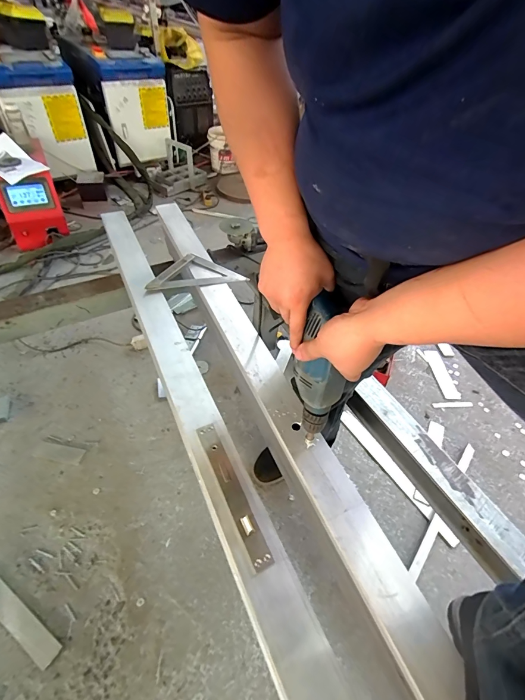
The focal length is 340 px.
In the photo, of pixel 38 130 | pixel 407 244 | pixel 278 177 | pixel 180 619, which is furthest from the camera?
pixel 38 130

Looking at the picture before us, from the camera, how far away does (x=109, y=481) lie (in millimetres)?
1037

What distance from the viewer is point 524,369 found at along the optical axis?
0.910 ft

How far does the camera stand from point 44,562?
0.924m

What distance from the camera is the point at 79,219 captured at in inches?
84.90

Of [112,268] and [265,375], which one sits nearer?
[265,375]

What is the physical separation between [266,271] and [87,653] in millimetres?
984

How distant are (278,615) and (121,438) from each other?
33.31 inches

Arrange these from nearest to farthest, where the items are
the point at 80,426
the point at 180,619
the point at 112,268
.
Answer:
1. the point at 180,619
2. the point at 80,426
3. the point at 112,268

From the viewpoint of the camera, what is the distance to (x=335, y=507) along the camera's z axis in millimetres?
528

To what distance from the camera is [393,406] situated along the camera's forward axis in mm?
864

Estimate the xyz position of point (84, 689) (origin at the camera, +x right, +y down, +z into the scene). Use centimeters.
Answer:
(-39.7, 75.8, 76.5)

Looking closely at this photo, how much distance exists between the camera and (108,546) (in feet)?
3.067

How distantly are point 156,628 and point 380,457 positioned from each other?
2.592 feet

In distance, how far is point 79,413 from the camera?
4.025 ft

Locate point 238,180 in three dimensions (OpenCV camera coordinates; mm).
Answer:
(-172, -1240, 2500)

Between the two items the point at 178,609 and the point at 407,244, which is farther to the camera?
the point at 178,609

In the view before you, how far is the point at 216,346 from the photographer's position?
1.412 meters

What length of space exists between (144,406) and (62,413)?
283mm

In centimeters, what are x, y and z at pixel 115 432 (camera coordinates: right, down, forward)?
(-49.8, 28.0, 116.3)

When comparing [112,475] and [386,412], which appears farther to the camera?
[112,475]

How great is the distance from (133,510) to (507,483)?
1.182 m

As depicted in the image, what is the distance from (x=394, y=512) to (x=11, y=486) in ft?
3.769
